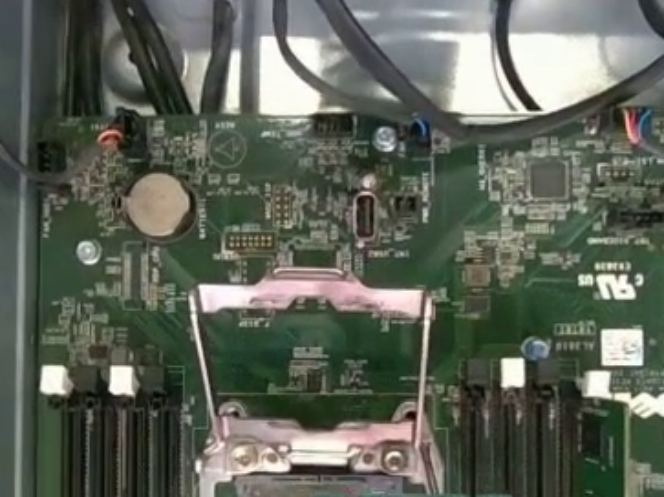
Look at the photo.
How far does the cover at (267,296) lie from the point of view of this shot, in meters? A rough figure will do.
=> It's 0.23 m away.
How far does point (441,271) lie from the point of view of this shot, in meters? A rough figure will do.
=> It's 0.23 m away.
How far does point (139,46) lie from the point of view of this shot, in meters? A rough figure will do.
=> It's 0.25 m away.
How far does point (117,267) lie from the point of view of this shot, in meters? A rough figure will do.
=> It's 0.23 m away.
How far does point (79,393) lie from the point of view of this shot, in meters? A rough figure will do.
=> It's 0.22 m away.
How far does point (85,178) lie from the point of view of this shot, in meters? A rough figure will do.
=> It's 0.24 m away.
